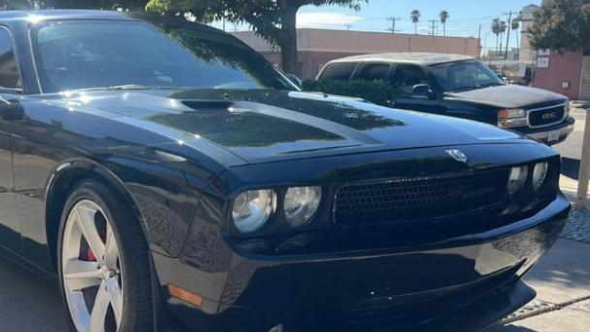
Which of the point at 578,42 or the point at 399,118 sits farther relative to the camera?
the point at 578,42

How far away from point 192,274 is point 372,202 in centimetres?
66

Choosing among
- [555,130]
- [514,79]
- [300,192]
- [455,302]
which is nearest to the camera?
[300,192]

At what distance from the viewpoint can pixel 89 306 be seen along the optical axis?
3090 mm

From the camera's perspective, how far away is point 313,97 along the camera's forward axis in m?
3.95

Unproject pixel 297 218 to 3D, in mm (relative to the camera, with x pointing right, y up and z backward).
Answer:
(7, -171, -2507)

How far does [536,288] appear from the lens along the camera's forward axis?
445cm

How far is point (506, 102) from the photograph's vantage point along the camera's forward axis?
1019 centimetres

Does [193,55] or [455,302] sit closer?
[455,302]

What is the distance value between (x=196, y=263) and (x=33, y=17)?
222 cm

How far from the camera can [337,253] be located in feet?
8.10

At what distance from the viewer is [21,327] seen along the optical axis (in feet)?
11.3

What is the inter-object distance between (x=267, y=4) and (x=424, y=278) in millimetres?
7234

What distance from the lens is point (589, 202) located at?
24.7ft

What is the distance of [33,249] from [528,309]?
2.50 meters

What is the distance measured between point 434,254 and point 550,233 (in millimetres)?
790

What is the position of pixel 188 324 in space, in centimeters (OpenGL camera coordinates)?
(-36, -53, -255)

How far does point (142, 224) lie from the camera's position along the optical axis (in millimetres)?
2657

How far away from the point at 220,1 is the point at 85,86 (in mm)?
6151

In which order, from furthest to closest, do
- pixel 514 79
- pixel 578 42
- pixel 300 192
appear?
pixel 514 79 → pixel 578 42 → pixel 300 192

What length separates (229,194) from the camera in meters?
2.35

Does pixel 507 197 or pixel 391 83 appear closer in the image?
pixel 507 197

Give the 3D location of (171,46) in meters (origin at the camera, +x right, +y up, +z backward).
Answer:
(-0.67, 0.65, -4.18)
